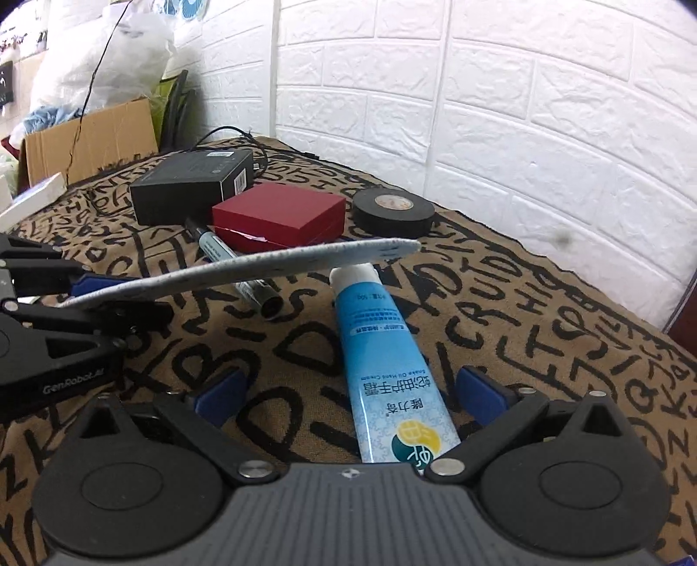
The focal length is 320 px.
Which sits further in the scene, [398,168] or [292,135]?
[292,135]

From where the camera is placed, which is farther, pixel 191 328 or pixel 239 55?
pixel 239 55

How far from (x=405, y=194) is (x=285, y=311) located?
0.570ft

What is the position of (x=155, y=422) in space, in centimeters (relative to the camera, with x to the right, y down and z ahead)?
(-5.4, 3.4, 7.2)

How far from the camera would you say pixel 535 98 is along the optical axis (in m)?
0.205

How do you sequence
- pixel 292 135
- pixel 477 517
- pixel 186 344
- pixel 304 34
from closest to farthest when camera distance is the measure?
pixel 477 517 < pixel 186 344 < pixel 304 34 < pixel 292 135

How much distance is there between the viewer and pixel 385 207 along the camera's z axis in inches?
9.94

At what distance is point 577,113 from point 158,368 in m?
0.341

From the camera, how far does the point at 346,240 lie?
0.233 m

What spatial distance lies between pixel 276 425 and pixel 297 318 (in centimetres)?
6.1

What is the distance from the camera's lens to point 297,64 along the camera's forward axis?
0.365 meters

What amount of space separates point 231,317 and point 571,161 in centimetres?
28.4

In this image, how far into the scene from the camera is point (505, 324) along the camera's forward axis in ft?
0.553

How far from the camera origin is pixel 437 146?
0.295m

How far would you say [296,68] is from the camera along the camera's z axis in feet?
1.218

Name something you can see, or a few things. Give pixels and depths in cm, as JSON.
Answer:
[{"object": "blue tube", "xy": [383, 360], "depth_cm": 12.5}, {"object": "white brick wall", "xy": [523, 96], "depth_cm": 21.2}, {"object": "letter-patterned cloth", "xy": [545, 305], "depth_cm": 18.4}]

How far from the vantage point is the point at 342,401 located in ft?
0.415

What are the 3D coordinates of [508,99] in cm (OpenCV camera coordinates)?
(14.0, -17.9, 22.3)
